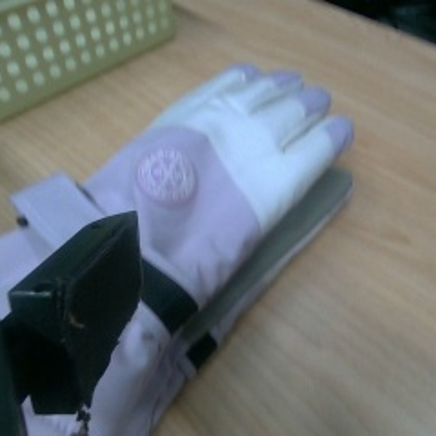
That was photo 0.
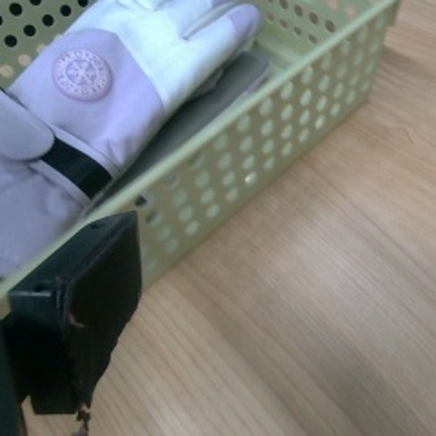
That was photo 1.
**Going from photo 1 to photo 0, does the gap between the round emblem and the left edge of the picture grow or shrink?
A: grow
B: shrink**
A: grow

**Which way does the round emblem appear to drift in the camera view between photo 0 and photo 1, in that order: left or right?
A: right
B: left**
B: left

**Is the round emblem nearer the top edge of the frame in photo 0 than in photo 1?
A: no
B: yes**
A: no

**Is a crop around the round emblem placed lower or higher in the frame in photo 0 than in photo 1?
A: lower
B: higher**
A: lower

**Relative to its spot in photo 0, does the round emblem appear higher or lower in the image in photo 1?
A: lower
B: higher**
B: higher

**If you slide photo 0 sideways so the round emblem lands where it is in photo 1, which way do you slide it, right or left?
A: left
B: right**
A: left

